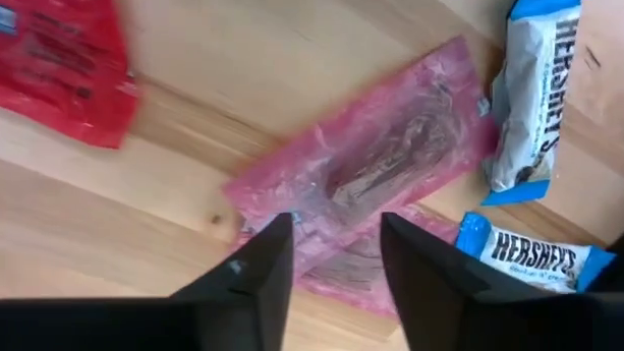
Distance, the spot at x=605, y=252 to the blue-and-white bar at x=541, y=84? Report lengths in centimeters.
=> 12.4cm
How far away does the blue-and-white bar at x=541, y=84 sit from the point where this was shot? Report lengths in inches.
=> 4.8in
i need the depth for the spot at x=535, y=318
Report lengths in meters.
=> 0.044m
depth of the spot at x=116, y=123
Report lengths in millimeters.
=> 123mm
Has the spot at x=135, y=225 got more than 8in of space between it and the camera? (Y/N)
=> N
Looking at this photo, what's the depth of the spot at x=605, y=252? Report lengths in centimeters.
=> 18.2cm
